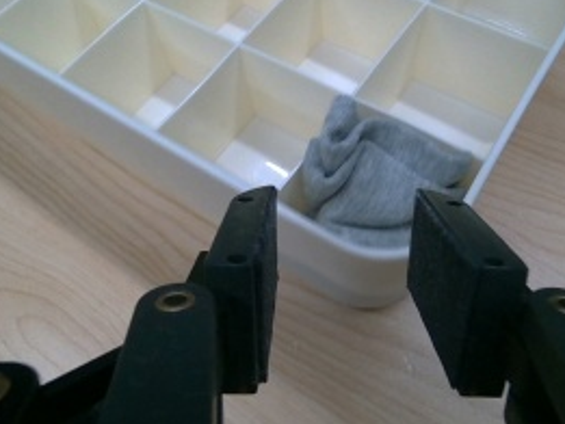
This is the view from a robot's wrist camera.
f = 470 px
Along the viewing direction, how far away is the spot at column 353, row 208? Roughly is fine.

About 19 cm

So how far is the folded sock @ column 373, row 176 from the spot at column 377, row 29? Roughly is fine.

About 9 cm

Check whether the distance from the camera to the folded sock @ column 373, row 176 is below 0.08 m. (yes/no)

No

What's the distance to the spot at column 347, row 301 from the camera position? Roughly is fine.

About 19 cm

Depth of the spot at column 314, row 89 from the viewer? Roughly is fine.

About 21 cm

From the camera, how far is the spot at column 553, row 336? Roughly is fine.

About 6 cm

